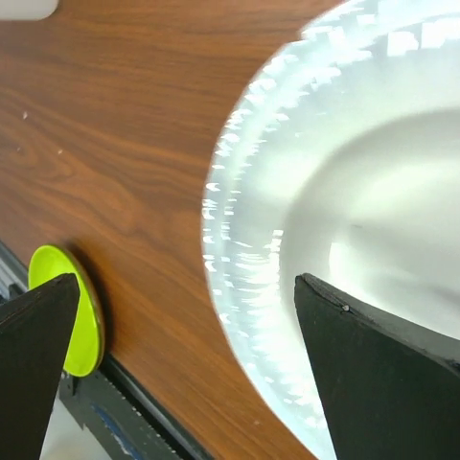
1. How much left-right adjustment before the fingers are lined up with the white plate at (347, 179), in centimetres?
right: 6.9
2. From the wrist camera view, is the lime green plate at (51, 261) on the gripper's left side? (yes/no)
yes
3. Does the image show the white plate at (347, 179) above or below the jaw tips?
above
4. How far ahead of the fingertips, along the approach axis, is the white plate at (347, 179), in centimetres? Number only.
3.8
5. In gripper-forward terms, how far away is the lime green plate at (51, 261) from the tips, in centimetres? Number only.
17.1
